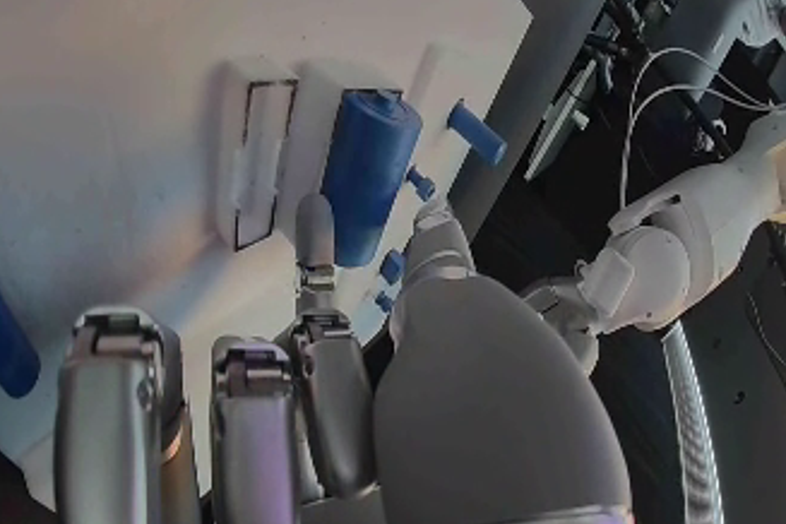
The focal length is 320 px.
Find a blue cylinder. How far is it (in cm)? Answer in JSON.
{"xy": [371, 171], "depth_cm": 11.5}
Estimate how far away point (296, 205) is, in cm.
12.3
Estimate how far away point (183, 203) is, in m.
0.099
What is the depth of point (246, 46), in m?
0.083
